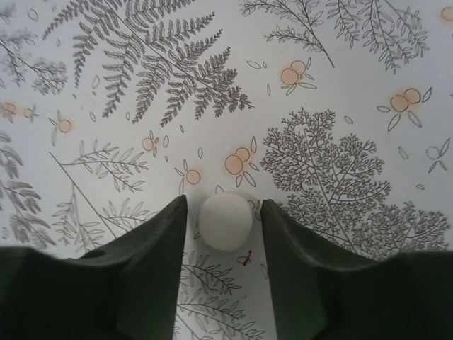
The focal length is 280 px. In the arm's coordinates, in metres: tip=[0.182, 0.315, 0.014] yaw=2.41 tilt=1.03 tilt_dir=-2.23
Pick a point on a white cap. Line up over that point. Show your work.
White cap: pixel (225, 221)
Where the gripper would land: (224, 204)
Error right in the image ≈ 0.002 m
Error up in the image ≈ -0.009 m
Image right, in the arm's axes = (cos(yaw), sin(yaw)) = (cos(2.41), sin(2.41)) = (-0.744, 0.668)
Image up, in the arm's axes = (-sin(yaw), cos(yaw)) = (-0.668, -0.744)
Move = error right × image right + error up × image up = 0.002 × (-0.744, 0.668) + (-0.009) × (-0.668, -0.744) = (0.005, 0.008) m
New position = tip + move = (0.182, 0.315) + (0.005, 0.008) = (0.187, 0.323) m
Length of the move = √(0.005² + 0.008²) = 0.009 m
Lined up before moving (within 0.02 m)? 0.009 < 0.02, so yes
